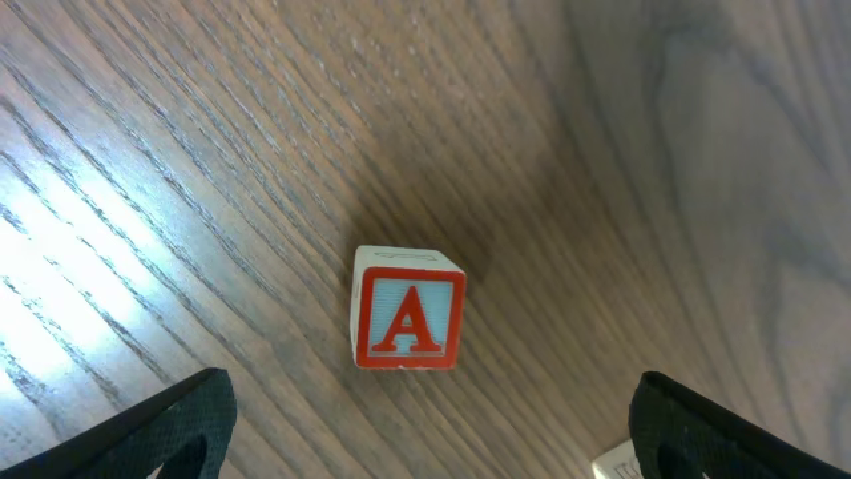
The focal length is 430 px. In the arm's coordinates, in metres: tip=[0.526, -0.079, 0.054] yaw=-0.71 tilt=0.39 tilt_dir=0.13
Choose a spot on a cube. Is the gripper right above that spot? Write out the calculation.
Cube: pixel (408, 286)
Spot straight below the gripper: (398, 342)
Gap right in the picture ~ 0.002 m
Gap up in the picture ~ 0.016 m
Picture right, in the arm's axes = (cos(yaw), sin(yaw)) = (cos(-0.71), sin(-0.71)) = (0.758, -0.652)
Picture up, in the arm's axes = (-sin(yaw), cos(yaw)) = (0.652, 0.758)
Move = gap right * picture right + gap up * picture up = 0.002 * (0.758, -0.652) + 0.016 * (0.652, 0.758) = (0.012, 0.011) m
New position = tip + move = (0.526, -0.079) + (0.012, 0.011) = (0.538, -0.068) m
Distance to move = sqrt(0.012**2 + 0.011**2) = 0.016 m
Lined up (within 0.02 m)? 0.016 < 0.02, so yes
